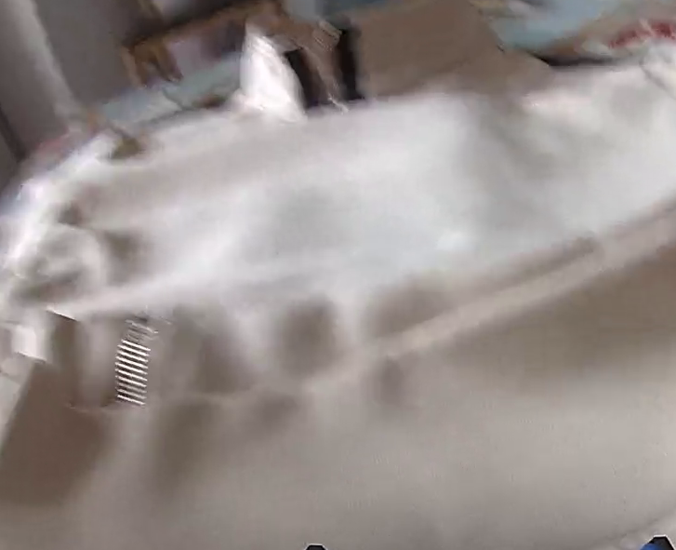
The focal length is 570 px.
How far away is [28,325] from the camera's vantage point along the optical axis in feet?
0.916

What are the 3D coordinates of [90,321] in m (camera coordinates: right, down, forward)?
(-0.118, 0.015, 0.254)

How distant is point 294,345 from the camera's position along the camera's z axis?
21.0 centimetres

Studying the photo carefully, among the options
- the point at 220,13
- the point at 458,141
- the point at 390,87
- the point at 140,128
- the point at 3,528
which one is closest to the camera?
the point at 3,528

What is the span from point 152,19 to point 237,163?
1.427m

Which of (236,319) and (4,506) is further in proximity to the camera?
(236,319)

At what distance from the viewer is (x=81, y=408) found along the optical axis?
0.204 meters

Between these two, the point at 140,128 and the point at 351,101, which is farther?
the point at 140,128

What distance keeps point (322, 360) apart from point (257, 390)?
2.6 centimetres

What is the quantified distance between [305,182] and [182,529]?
0.192m

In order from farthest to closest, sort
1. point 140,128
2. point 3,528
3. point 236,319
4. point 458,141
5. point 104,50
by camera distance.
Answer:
point 104,50
point 140,128
point 458,141
point 236,319
point 3,528

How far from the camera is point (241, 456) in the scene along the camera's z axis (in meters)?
0.177

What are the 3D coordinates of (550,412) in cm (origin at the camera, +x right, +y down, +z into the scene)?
(6.1, 3.9, 15.2)

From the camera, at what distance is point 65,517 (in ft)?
0.554

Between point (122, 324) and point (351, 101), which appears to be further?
point (351, 101)

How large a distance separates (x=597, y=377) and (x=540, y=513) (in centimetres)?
4.7

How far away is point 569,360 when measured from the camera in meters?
0.160

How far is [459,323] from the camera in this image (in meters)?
0.186

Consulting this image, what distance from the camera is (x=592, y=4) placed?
0.463 m

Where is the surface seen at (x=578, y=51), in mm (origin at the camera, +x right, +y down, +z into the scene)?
(167, -179, 385)

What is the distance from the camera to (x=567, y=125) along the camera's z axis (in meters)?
0.270

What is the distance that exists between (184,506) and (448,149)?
0.663 ft

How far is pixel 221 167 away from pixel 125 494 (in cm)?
22.0
